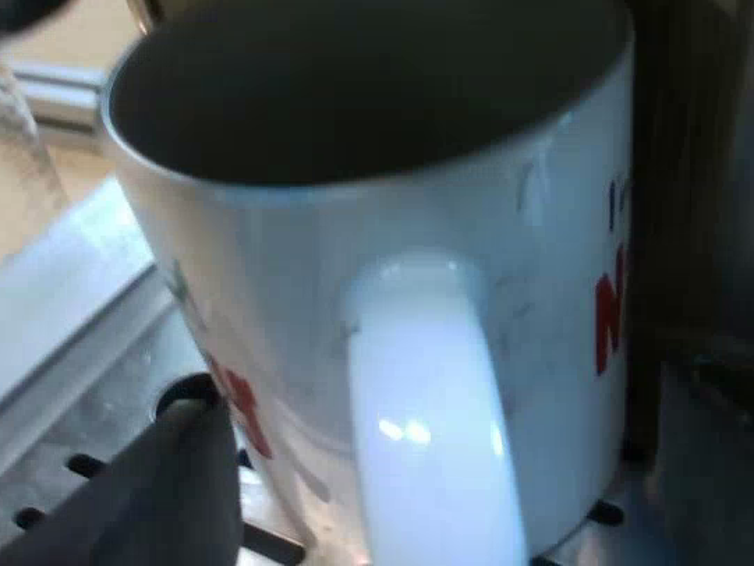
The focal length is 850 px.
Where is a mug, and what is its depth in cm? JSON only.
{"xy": [372, 147], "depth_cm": 19.0}
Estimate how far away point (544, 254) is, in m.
0.119
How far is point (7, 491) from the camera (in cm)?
19.3
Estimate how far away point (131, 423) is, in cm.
20.4
